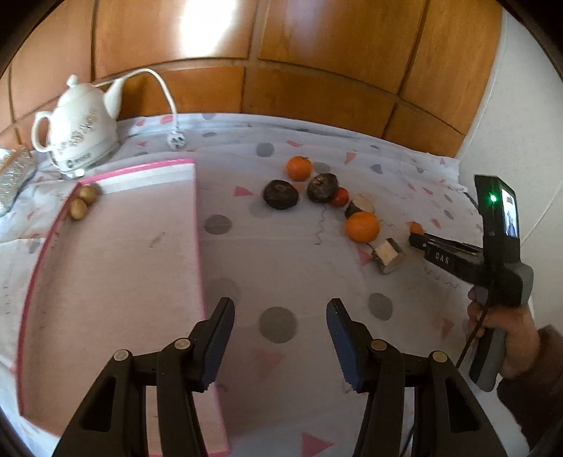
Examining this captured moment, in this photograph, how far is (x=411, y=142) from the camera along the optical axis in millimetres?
520

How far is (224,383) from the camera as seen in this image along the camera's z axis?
0.405 feet

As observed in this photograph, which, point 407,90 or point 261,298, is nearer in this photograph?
point 261,298

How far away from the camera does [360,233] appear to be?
229mm

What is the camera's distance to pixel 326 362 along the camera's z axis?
146 millimetres

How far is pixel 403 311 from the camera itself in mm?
189

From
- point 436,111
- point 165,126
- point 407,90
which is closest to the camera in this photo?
point 165,126

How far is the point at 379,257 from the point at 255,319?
0.144 meters

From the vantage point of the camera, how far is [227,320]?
0.102 meters

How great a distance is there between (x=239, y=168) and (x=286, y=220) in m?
0.119

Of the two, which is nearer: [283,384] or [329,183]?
[283,384]

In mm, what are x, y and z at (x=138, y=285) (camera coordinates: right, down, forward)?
(-121, 35, 155)

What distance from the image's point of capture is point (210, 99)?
1.242 feet

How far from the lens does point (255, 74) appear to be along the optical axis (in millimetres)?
356

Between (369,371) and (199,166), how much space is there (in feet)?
1.026

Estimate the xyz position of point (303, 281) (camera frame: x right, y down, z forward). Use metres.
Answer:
(0.022, 0.033, 0.195)

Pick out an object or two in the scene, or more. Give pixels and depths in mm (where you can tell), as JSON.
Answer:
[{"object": "shallow pink-edged tray", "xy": [116, 266], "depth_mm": 161}, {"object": "white kettle", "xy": [79, 129]}]

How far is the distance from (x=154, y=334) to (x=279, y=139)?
1.290 ft
